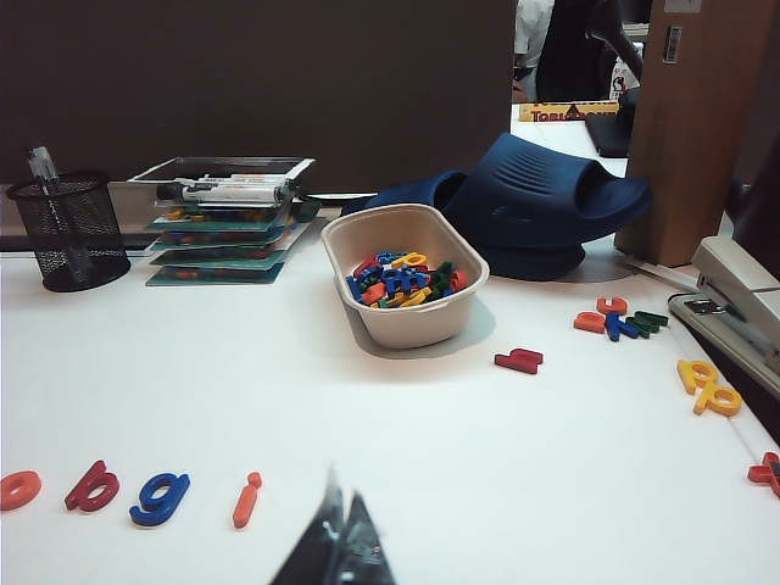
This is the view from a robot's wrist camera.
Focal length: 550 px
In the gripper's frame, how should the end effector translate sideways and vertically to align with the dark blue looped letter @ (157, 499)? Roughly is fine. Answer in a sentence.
Go 5 in to the left and 7 in down.
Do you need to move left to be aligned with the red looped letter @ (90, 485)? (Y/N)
Y.
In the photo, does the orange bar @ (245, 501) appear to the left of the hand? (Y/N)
Y.
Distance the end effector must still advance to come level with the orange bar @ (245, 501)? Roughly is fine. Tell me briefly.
Looks like 5 in.
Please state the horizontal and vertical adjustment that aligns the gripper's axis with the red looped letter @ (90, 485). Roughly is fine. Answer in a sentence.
The sideways and vertical offset from the gripper's axis to the red looped letter @ (90, 485) is 7 in to the left and 7 in down.
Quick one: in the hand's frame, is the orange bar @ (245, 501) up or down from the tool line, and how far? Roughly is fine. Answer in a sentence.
For the arm to point straight at the orange bar @ (245, 501), its up/down shift in gripper coordinates is 7 in down.
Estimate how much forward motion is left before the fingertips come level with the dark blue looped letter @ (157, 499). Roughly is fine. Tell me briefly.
Roughly 5 in.
